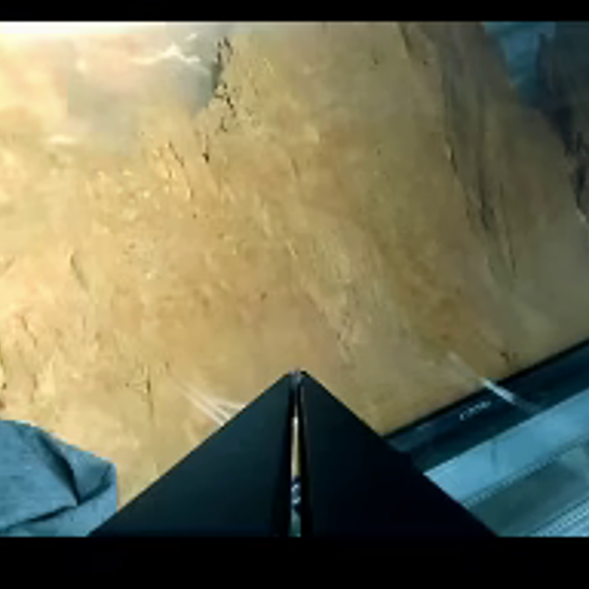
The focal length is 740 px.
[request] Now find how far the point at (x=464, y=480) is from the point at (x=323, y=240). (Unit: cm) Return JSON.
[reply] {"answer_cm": 20.7}
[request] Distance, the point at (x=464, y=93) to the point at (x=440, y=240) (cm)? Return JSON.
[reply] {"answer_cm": 9.7}
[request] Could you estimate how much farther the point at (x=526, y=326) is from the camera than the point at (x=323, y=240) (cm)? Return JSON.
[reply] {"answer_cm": 9.0}
